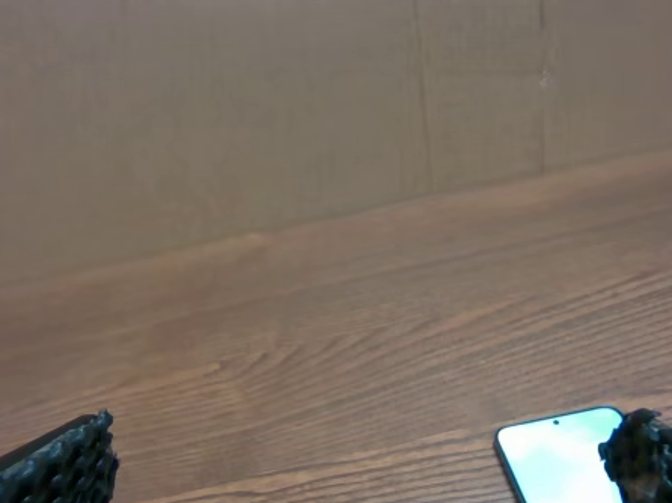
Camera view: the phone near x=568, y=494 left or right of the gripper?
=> right
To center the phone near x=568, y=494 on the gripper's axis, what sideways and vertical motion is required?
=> right by 11.5 cm, down by 14.2 cm
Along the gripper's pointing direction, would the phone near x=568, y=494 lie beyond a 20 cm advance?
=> nope
